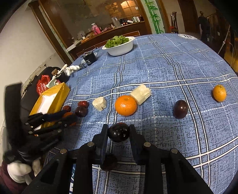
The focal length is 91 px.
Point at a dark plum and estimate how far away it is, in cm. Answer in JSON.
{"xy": [118, 131], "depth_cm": 10.3}
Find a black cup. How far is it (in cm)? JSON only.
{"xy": [89, 58], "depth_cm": 38.6}
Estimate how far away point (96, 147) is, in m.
0.07
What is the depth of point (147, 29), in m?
0.76
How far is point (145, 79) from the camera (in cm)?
19.9
